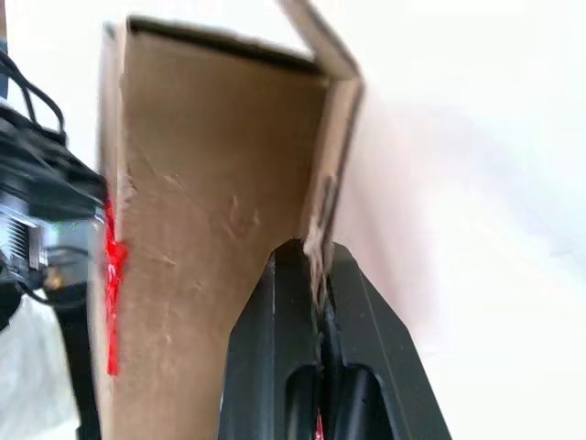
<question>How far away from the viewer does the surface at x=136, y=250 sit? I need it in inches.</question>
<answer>3.7 inches</answer>
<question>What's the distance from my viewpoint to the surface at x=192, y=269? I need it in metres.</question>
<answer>0.100 metres</answer>
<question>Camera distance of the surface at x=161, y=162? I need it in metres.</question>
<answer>0.087 metres</answer>
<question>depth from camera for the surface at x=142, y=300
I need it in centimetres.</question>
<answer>9.8 centimetres</answer>
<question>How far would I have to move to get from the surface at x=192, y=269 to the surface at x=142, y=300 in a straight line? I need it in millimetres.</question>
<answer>16 millimetres</answer>
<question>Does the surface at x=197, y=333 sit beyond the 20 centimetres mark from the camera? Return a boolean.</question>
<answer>False</answer>
